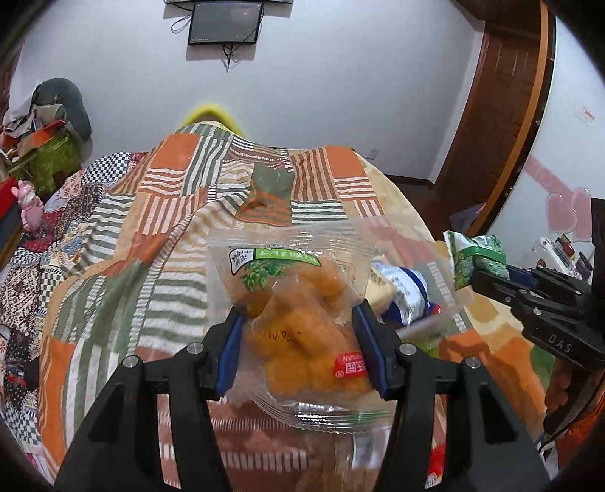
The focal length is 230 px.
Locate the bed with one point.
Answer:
(125, 235)

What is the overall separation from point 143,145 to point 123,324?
147.9 cm

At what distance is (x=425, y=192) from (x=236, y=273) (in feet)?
7.934

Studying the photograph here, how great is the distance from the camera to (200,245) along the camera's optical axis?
344mm

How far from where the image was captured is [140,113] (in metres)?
1.009

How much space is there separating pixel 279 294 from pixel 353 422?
0.071m

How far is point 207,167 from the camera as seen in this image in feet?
1.702

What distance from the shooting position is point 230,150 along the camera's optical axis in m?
0.646

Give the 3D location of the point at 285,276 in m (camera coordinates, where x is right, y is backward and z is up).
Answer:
(-0.008, -0.104, -0.014)

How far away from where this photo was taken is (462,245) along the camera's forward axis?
0.156m

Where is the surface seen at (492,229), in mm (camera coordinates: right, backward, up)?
(1113, -1036, 89)

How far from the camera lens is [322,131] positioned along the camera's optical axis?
5.044 feet

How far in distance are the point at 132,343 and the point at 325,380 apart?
0.756ft

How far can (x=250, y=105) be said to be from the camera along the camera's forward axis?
4.123 ft

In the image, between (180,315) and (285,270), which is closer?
(285,270)

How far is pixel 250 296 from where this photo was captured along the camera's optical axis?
10.5cm

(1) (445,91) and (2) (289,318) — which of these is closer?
(2) (289,318)

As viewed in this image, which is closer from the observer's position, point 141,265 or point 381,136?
point 141,265
